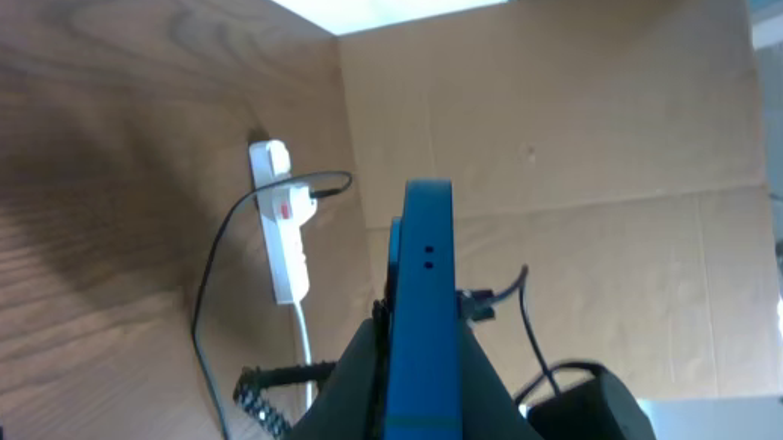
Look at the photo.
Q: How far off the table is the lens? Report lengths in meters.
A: It's 0.297 m up.
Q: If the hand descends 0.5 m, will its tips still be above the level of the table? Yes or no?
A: no
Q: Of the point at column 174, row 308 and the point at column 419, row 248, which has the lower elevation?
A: The point at column 174, row 308 is lower.
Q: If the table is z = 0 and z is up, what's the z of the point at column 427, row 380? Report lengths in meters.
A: Its height is 0.283 m.
